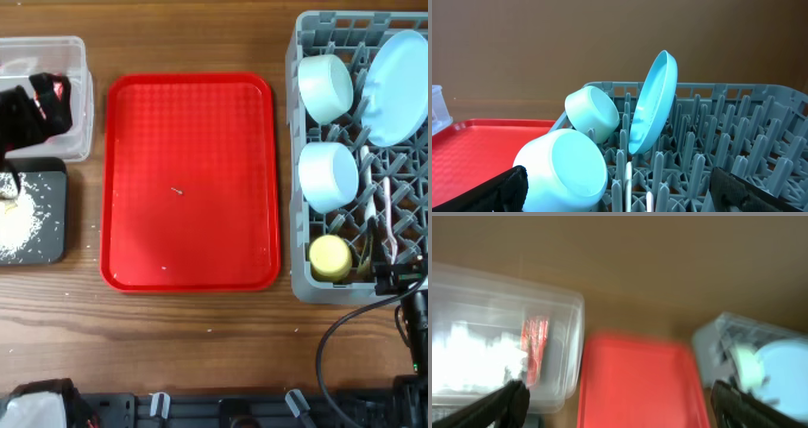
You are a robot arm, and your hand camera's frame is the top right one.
The off-center distance of the blue bowl located at (564,171) from the gripper centerline is 59 mm left.
Ignoring sideways offset, the blue bowl located at (564,171) is ahead of the fingertips along the gripper's axis by 87 mm.
